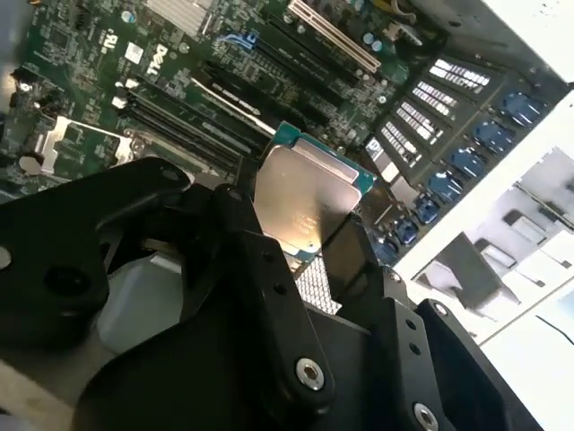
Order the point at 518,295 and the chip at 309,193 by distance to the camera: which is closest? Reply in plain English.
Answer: From the camera's viewpoint, the closer of the point at 518,295 and the chip at 309,193 is the chip at 309,193.
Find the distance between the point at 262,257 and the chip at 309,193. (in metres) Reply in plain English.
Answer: The point at 262,257 and the chip at 309,193 sit about 0.066 m from each other.
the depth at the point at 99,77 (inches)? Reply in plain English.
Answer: The camera sees the point at 99,77 at a depth of 11.8 in.
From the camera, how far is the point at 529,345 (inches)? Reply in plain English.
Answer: In this image, the depth of the point at 529,345 is roughly 21.7 in.
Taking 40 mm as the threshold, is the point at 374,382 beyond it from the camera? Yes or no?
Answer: yes
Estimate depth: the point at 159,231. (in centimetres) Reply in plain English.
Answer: The z-distance from the camera to the point at 159,231 is 10.1 cm.
